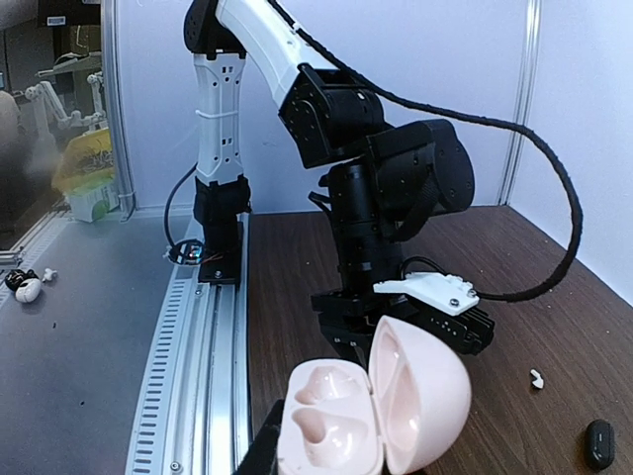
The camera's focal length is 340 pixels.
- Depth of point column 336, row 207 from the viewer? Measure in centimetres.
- Approximately 28.1 cm
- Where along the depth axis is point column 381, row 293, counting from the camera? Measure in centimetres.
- Approximately 25.7 cm
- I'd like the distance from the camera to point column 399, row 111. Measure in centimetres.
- Approximately 72.9 cm
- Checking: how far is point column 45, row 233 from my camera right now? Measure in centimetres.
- Approximately 61.3 cm
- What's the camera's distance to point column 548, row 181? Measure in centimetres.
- Approximately 72.3 cm
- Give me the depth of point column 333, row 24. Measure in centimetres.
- Approximately 61.3 cm
